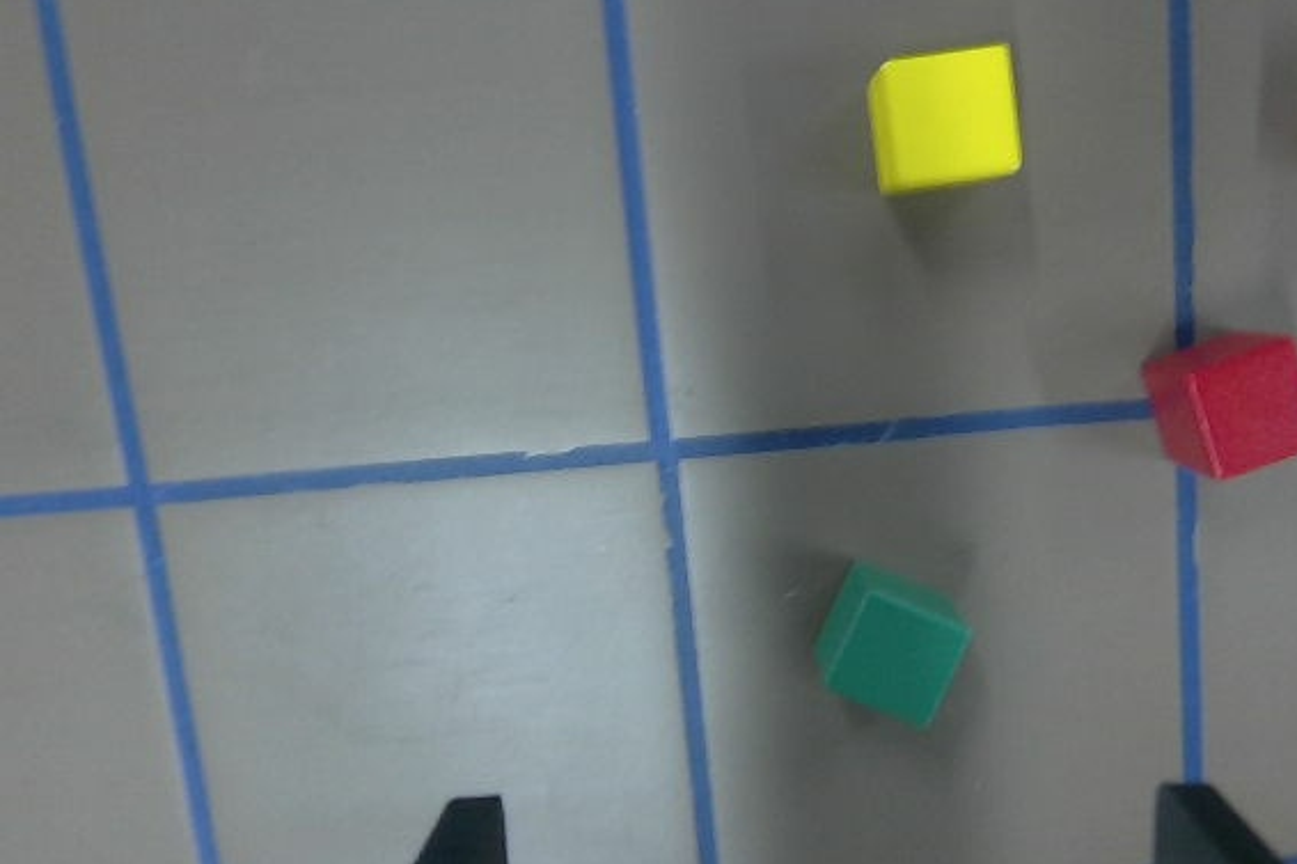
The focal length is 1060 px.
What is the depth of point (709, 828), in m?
0.517
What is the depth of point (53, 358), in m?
0.473
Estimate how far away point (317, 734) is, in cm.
50.4
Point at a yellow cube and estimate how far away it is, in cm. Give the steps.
Location: (945, 108)
Opposite edges: (935, 52), (954, 184)
Apparent size = √((954 - 935)² + (184 - 52)²) = 133 px
True size ≈ 5.1 cm
Distance from the camera = focal length × true size / apparent size = 1060 × 5.1 / 133 = 40.6 cm
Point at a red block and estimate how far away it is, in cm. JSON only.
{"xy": [1233, 406], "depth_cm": 44.0}
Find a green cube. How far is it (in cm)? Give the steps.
Location: (894, 635)
Opposite edges: (827, 616), (953, 672)
Apparent size = √((953 - 827)² + (672 - 616)²) = 138 px
True size ≈ 6.0 cm
Distance from the camera = focal length × true size / apparent size = 1060 × 6.0 / 138 = 46.1 cm
